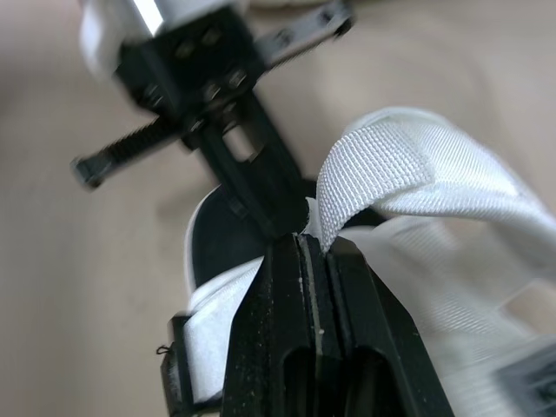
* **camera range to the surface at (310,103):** 20.8 cm.
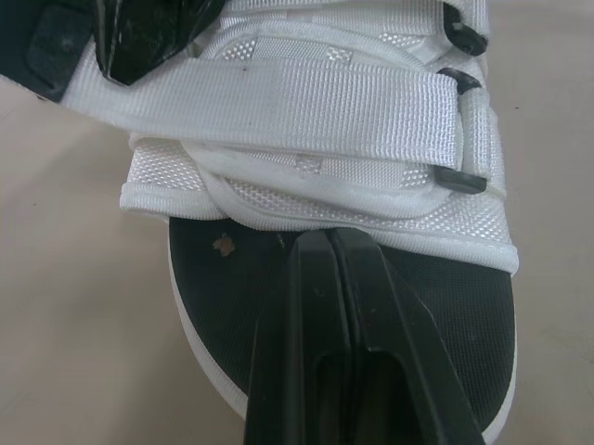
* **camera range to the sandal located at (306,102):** 9.0 cm.
